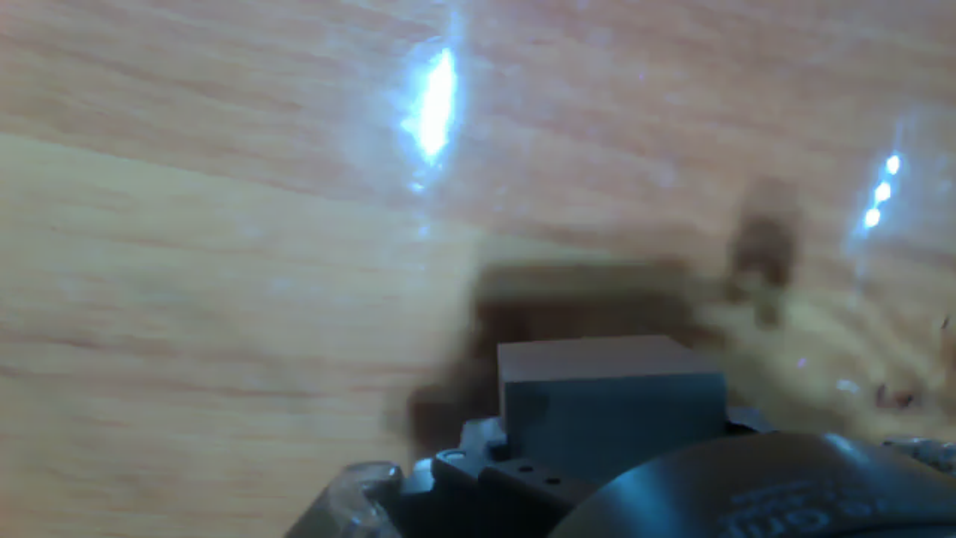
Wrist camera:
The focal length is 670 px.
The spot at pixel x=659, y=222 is 0 mm above the work surface.
